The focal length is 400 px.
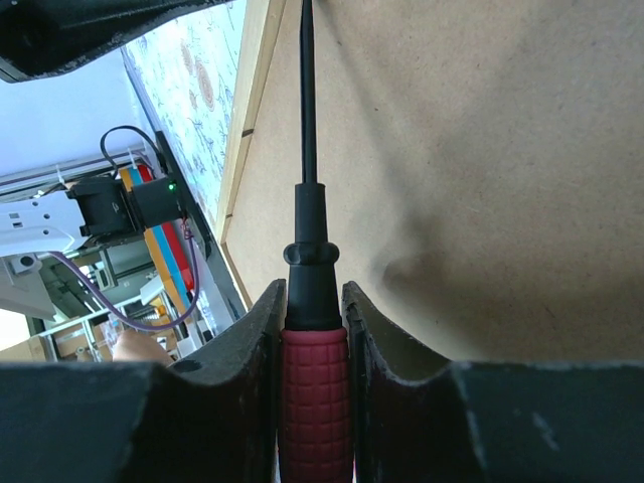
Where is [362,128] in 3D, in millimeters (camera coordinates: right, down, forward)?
(14, -37, 129)

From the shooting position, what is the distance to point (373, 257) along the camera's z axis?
0.149 metres

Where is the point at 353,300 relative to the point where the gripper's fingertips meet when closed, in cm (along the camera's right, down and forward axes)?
(1.2, 0.0, -2.9)

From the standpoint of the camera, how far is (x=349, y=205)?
0.498 ft

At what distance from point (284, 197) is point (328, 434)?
131 mm

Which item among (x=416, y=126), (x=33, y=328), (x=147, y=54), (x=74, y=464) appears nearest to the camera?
(x=74, y=464)

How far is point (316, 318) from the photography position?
10.8 cm

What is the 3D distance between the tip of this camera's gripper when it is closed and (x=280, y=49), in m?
0.096

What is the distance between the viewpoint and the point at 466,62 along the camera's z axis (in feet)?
0.288

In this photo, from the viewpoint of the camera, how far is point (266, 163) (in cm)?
21.5

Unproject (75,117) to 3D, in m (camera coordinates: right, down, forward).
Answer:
(-0.462, -0.238, 0.737)

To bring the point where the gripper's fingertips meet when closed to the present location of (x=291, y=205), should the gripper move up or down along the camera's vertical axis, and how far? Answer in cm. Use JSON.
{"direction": "up", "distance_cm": 3.7}

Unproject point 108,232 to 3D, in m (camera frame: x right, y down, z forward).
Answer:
(-0.263, -0.013, 0.486)

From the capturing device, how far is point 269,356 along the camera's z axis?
0.296 ft

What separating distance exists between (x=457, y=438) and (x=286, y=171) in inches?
6.59

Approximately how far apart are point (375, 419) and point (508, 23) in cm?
8.0

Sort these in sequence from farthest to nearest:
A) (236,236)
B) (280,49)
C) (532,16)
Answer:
(236,236) → (280,49) → (532,16)

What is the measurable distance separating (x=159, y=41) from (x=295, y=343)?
15.28 inches

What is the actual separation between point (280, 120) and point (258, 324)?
0.361 ft

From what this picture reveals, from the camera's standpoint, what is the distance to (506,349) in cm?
10.4

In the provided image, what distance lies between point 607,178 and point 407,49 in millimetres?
58

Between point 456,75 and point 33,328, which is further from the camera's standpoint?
point 33,328

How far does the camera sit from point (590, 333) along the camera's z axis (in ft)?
0.266

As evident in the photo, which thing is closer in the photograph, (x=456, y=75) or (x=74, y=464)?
(x=74, y=464)

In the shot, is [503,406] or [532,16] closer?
[503,406]

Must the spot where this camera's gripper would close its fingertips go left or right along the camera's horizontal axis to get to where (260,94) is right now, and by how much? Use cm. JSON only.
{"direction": "left", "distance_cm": 2.6}

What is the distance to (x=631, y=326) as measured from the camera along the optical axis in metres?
0.073
